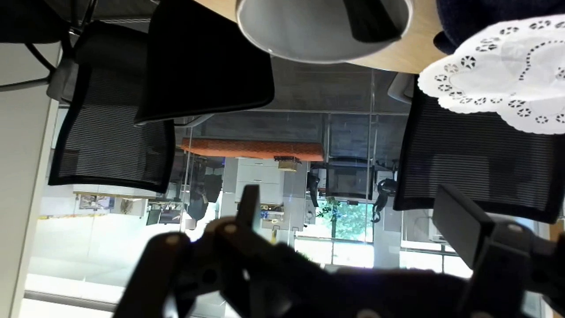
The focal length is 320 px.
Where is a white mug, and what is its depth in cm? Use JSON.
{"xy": [301, 30], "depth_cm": 19.8}
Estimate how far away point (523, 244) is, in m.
0.105
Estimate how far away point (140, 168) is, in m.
1.434
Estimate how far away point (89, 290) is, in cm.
390.7
